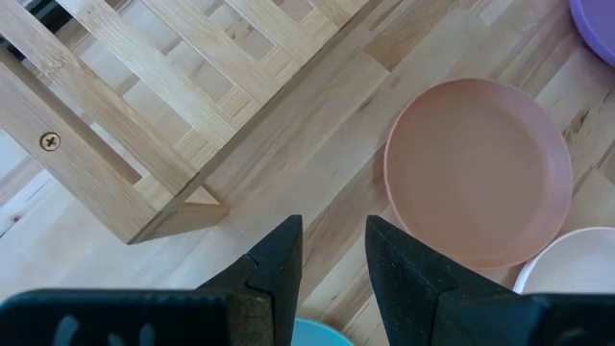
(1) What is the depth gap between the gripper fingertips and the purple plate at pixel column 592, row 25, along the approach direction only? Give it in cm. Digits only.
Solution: 28.4
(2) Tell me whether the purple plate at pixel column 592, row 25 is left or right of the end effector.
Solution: right
